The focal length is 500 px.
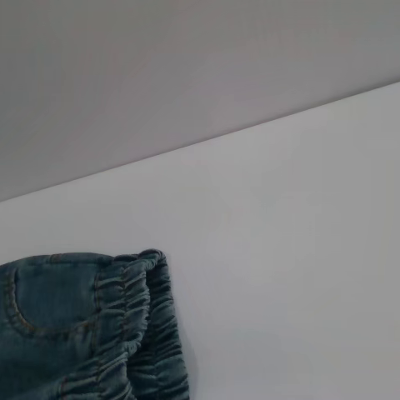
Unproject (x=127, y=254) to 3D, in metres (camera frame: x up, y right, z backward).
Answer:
(-0.044, -0.058, -0.402)

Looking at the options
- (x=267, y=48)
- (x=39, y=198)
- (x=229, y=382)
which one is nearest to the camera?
(x=229, y=382)

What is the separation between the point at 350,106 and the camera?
0.434 metres

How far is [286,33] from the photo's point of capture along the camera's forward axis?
0.382 m

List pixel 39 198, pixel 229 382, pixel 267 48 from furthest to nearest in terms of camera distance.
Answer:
pixel 39 198
pixel 267 48
pixel 229 382

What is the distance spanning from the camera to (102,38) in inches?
14.21

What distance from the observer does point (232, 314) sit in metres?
0.339

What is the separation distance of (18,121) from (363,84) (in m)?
0.291

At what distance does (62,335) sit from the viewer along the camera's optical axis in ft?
1.184

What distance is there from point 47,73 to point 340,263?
25.2cm

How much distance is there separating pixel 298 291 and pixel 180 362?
3.55 inches

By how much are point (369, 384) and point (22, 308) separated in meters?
0.255

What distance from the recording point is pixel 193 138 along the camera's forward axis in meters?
0.461

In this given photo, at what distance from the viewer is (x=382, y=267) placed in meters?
0.330

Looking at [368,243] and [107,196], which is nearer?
[368,243]

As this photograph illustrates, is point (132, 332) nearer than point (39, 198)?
Yes

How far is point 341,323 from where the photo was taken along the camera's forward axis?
31.4cm

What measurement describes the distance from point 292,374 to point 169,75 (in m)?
0.235

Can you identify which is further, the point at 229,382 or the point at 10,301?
the point at 10,301

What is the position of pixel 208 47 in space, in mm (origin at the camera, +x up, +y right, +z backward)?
(115, 6, -380)

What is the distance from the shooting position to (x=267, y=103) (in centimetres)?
43.9

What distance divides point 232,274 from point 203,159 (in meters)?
0.126

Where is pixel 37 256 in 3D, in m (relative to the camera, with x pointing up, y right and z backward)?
(-0.047, -0.135, -0.418)
